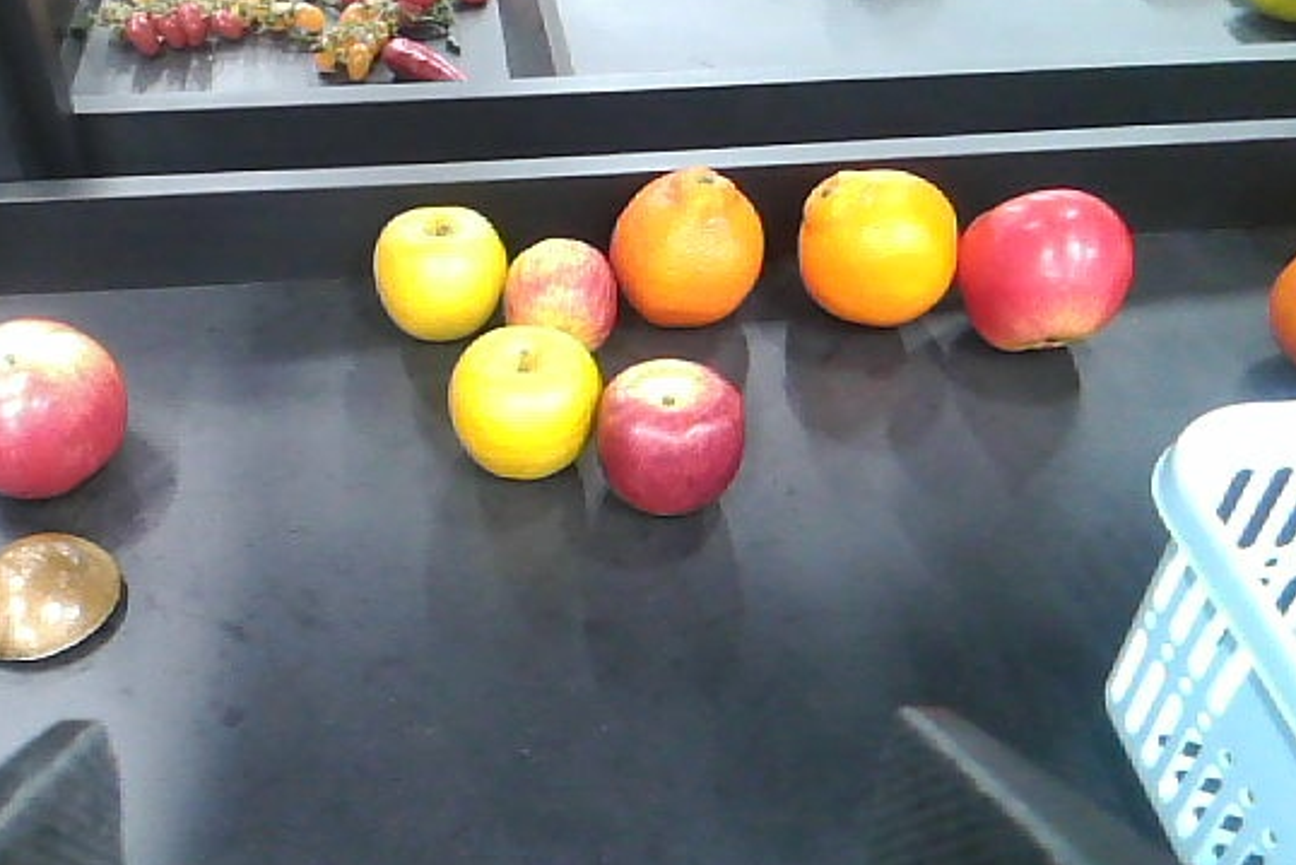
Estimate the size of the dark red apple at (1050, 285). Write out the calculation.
Actual span ≈ 8.8 cm
Edges: (1028, 193), (1065, 342)
Apparent span = √((1065 − 1028)² + (342 − 193)²) = 154 px
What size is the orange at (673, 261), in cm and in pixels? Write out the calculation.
Actual span ≈ 9.0 cm
Edges: (631, 304), (742, 193)
Apparent span = √((742 − 631)² + (304 − 193)²) = 157 px
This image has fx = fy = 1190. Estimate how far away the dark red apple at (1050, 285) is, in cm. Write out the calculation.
Distance = focal length × actual span ÷ apparent span = 1190 × 8.8 ÷ 154 = 68.0 cm
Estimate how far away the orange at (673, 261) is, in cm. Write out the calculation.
Distance = focal length × actual span ÷ apparent span = 1190 × 9.0 ÷ 157 = 68.2 cm
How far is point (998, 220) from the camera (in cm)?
68.9
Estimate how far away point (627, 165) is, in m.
0.752
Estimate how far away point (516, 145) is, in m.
0.836
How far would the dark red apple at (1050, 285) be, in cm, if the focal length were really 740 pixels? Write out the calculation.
Distance = focal length × actual span ÷ apparent span = 740 × 8.8 ÷ 154 = 42.3 cm
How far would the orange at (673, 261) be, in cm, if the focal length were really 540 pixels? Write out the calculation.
Distance = focal length × actual span ÷ apparent span = 540 × 9.0 ÷ 157 = 31.0 cm
